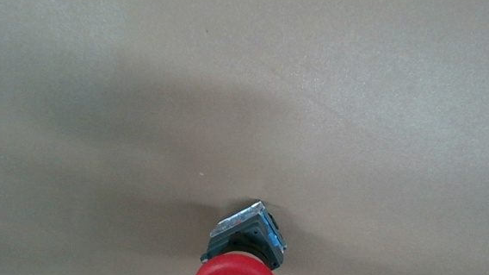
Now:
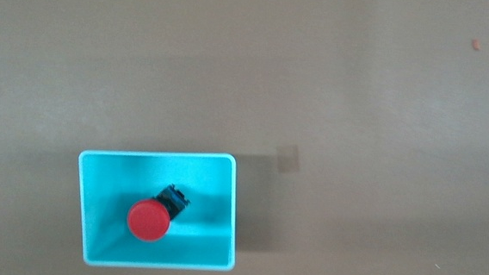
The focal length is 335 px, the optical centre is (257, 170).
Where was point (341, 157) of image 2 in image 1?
[64, 1]
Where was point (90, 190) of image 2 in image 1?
out of view
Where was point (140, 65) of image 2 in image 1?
out of view
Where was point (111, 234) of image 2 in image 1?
out of view
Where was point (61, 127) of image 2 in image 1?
out of view
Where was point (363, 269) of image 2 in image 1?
[82, 221]
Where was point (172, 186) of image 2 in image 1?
out of view
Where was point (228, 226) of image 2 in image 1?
out of view
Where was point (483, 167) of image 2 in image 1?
[321, 94]
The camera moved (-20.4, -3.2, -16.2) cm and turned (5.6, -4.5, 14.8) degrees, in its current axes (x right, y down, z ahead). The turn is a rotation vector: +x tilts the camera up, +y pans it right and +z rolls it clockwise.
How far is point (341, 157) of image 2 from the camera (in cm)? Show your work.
Match in image 1: (64, 1)
Lens distortion: small
With the camera's turn undone = (64, 1) rotated by (-5.6, 4.5, -14.8) degrees = (74, 93)
Shift in x = 74 − 341 = -267 px
Pixels from centre = 74 − 257 = -183 px
Depth = (focal length × move right − pixels from centre × move ahead) / shift = (335 × (-20.4) − (-183) × (-16.2)) / (-267) = (-6834 − 2964.6) / (-267) = -9798.6 / (-267) = 36.7 cm
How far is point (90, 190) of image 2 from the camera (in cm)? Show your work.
Match in image 1: out of view, so can't triangulate
Depth ≈ 31.4 cm
